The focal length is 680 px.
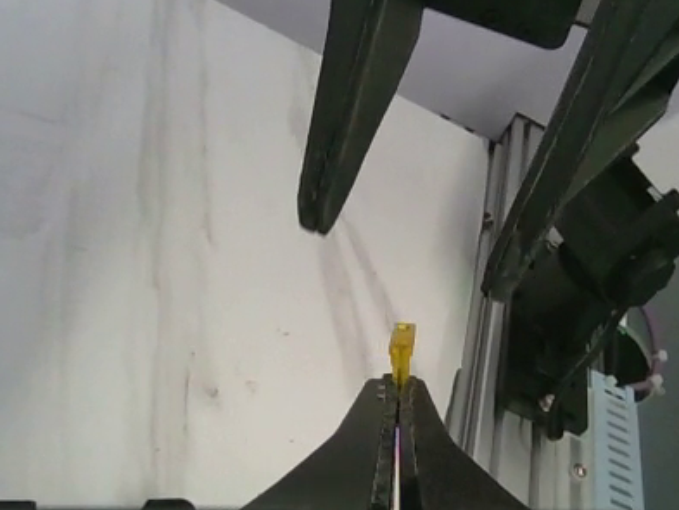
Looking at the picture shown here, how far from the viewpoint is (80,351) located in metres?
0.364

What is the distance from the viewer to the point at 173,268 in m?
0.425

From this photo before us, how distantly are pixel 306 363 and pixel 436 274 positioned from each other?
0.147 meters

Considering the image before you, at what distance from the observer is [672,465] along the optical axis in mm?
461

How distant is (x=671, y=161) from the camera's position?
0.403 m

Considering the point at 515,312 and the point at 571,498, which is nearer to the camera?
the point at 571,498

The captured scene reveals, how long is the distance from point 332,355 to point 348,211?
13.8 centimetres

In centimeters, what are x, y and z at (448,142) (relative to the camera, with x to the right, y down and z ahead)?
(10.4, -10.6, 64.5)

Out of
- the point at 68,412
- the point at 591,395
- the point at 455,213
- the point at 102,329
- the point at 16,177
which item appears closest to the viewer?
the point at 68,412

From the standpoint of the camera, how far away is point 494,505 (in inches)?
3.02

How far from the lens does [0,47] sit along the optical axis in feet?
1.667

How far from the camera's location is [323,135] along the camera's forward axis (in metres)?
0.137

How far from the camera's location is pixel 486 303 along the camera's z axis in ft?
1.658

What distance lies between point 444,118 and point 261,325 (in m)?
0.381

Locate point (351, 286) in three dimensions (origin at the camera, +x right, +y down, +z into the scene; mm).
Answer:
(9, 22, 469)

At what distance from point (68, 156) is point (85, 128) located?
3.2 cm

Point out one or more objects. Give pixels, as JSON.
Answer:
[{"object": "small yellow fuse", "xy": [401, 353]}]

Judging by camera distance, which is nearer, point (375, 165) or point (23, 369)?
point (23, 369)
